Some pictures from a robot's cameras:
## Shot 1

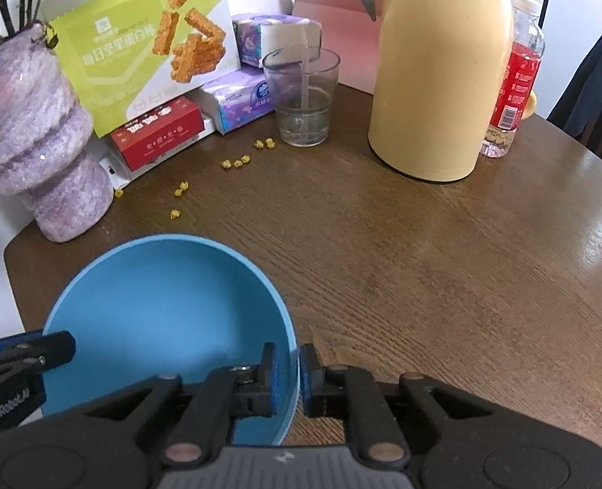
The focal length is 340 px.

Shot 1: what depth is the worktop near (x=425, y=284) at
297 mm
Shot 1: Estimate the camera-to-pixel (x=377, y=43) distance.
449 mm
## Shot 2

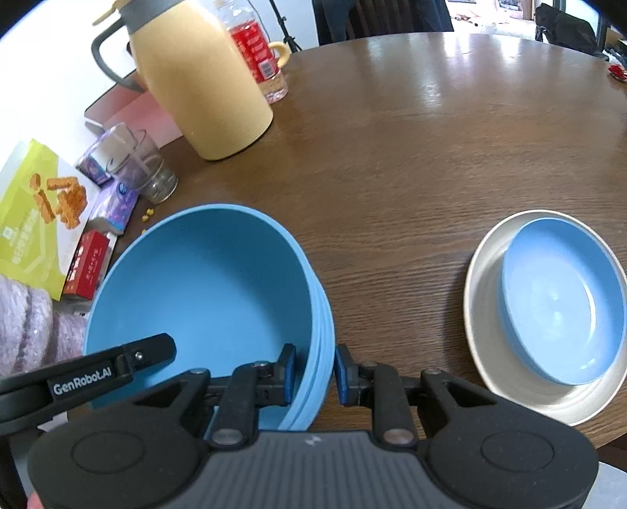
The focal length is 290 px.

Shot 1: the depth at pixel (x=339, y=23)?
470 mm
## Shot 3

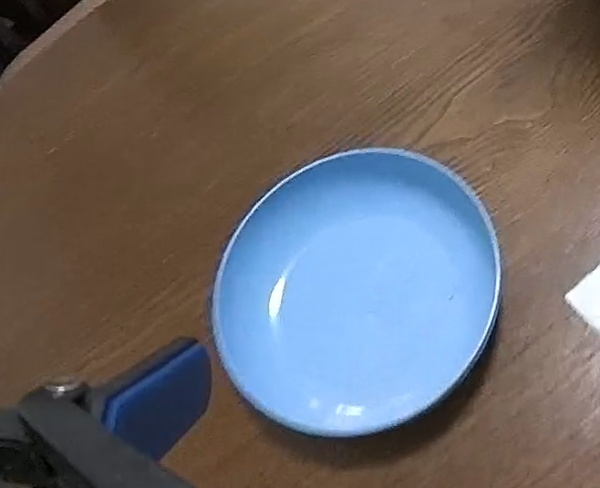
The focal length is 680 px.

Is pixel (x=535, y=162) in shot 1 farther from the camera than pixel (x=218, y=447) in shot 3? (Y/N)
Y
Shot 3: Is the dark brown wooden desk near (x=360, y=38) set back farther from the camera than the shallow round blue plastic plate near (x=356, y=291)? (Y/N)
Y
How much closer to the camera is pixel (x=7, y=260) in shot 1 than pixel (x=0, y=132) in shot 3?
222 mm
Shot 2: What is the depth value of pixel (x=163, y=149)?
499 mm
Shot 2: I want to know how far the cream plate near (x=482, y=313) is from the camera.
208 mm
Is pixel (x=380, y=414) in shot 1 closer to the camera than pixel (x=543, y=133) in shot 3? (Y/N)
Y
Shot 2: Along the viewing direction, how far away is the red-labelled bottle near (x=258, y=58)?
353 mm
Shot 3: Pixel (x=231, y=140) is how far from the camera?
429 mm
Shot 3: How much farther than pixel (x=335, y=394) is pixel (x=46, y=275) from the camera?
132 mm
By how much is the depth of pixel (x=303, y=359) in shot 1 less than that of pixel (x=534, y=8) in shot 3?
258 mm
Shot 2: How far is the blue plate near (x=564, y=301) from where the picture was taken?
189 mm
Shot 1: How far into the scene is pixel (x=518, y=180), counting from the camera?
380 mm
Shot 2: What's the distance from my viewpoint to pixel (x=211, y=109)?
327 mm
